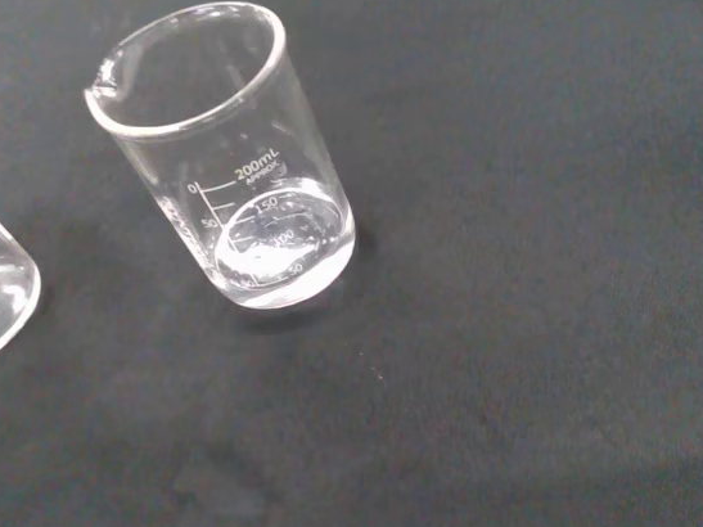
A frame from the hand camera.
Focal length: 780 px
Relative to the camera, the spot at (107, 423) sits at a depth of twelve inches.
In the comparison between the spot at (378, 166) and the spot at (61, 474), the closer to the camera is the spot at (61, 474).
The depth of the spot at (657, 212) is eleven inches.
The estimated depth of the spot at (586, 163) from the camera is twelve inches.
